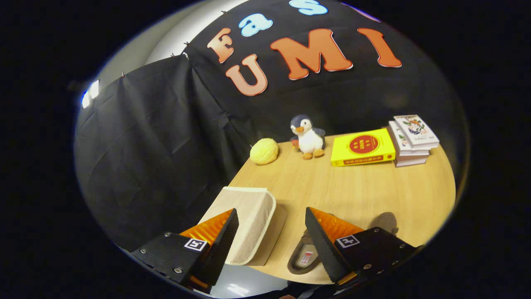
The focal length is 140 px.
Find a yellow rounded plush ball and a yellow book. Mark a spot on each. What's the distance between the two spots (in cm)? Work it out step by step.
Yellow rounded plush ball: pixel (264, 151), depth ~ 72.8 cm
Yellow book: pixel (362, 147), depth ~ 46.1 cm
Offset across the image ~ 40.5 cm
Depth offset = 72.8 - 46.1 = 26.7 cm
Distance = sqrt(offset across the image**2 + depth offset**2) = sqrt(40.5**2 + 26.7**2) = 48.5 cm
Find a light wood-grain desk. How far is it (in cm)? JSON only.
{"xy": [373, 195], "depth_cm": 33.4}
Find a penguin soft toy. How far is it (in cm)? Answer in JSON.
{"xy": [308, 136], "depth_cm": 62.7}
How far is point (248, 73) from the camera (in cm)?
73.3
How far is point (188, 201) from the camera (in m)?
0.822
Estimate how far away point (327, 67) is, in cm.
49.9
